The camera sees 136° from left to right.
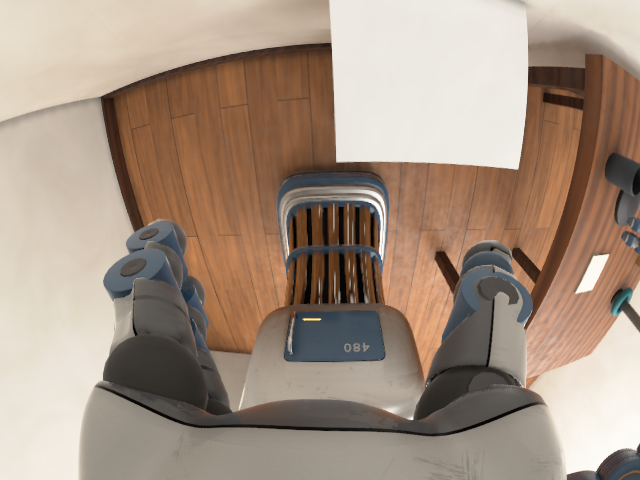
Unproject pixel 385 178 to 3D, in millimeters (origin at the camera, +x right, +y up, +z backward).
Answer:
(293, 275, -1155)

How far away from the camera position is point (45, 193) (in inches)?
25.40

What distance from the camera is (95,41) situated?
0.973 ft

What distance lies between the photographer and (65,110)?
675 mm

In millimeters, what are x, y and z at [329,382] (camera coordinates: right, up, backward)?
(16, -237, -403)

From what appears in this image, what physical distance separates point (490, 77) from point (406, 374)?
0.519m

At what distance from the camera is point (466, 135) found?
37.1cm

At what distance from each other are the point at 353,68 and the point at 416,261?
120.0 centimetres

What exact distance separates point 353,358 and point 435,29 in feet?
1.823

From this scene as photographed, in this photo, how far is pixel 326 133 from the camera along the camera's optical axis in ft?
3.496

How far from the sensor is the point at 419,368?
435mm

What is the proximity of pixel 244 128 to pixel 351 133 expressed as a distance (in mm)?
835

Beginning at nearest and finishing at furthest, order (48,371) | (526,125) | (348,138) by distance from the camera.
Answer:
(348,138) → (48,371) → (526,125)

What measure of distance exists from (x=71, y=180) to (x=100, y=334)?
719 millimetres

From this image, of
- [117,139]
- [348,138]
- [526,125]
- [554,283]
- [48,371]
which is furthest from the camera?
[117,139]

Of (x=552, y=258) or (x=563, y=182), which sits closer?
(x=552, y=258)

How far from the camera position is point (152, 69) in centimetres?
73.9

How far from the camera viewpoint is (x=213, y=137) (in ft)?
3.540

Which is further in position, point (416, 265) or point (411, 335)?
point (416, 265)

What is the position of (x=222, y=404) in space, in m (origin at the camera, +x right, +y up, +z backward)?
(-0.030, -0.050, -0.068)

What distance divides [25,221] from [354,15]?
1.184 m

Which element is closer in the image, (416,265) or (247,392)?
(247,392)

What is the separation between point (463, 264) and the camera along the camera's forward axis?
0.107 metres
